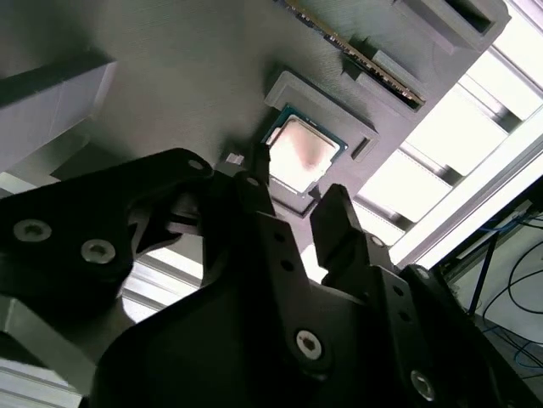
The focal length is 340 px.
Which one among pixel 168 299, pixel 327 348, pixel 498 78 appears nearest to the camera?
pixel 327 348

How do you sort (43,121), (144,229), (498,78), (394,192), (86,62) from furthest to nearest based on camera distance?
1. (394,192)
2. (498,78)
3. (86,62)
4. (43,121)
5. (144,229)

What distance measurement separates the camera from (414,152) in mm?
188

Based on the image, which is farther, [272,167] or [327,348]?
[272,167]

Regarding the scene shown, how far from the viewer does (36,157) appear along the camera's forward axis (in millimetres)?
185

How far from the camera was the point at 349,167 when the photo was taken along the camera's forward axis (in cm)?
18.5

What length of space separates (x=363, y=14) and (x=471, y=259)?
4.132 feet

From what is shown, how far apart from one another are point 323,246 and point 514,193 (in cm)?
14.0

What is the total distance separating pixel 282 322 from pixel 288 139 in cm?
11.2

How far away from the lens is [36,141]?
127 millimetres

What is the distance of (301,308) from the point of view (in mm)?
71

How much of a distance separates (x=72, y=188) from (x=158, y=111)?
100mm

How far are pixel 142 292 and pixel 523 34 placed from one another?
277 mm

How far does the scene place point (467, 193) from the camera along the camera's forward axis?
20.1 cm

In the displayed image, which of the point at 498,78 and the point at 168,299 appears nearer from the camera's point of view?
the point at 498,78

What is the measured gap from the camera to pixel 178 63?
158 mm

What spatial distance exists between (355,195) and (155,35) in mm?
137

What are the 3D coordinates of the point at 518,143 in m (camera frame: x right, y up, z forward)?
(0.137, 0.033, 0.184)

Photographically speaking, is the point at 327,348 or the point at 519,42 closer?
the point at 327,348

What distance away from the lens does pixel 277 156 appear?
0.168 meters

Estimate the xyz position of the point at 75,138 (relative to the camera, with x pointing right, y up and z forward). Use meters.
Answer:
(-0.105, 0.034, 0.179)

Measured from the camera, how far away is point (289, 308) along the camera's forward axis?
69mm

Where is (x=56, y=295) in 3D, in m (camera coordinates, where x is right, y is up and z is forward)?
(-0.039, -0.017, 0.060)
